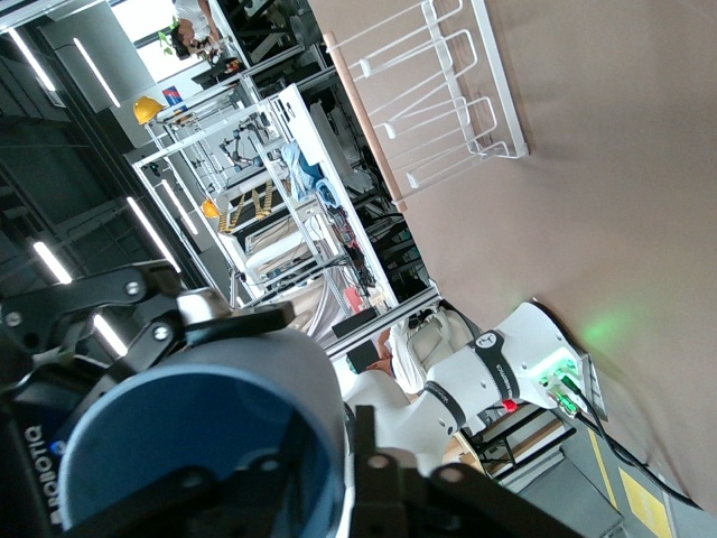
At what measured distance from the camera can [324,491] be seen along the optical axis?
0.423 ft

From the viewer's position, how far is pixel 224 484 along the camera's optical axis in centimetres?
11.2

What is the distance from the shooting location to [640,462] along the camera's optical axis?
751mm

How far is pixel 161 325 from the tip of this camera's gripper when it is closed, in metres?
0.078

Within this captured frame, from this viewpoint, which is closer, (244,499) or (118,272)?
(244,499)

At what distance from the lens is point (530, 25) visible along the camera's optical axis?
46.5 centimetres

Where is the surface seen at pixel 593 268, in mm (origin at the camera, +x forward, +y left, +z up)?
(588, -316, 3)

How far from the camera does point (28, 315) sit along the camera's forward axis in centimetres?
18.8

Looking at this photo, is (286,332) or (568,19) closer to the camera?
(286,332)

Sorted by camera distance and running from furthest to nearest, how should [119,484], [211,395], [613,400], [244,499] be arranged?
[613,400] > [211,395] > [119,484] > [244,499]

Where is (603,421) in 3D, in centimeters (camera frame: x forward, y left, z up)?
(80.9, -45.5, -28.5)

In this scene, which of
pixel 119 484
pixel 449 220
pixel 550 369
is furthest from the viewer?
pixel 449 220

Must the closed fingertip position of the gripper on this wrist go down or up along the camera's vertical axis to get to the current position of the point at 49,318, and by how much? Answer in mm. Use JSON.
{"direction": "up", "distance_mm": 39}

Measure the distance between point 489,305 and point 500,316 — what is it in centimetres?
4.2

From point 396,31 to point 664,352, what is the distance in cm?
65.8

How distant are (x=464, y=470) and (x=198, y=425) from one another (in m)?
0.111

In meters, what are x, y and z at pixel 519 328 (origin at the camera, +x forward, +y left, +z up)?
(0.823, -0.300, -0.111)

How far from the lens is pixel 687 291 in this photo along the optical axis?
451mm

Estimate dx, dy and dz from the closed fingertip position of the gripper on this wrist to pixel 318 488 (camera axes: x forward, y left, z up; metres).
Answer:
(-0.033, 0.002, -0.006)

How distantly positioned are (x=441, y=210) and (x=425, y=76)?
368mm

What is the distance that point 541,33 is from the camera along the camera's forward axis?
45.7 centimetres

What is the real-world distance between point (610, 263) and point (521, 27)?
1.000 ft

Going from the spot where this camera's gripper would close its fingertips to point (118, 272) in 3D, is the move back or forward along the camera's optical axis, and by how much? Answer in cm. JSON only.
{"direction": "forward", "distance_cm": 2.6}

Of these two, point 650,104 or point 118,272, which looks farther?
point 650,104

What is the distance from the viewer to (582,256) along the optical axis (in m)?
0.598

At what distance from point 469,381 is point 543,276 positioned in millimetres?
236

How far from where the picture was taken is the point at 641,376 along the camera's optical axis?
0.611 m
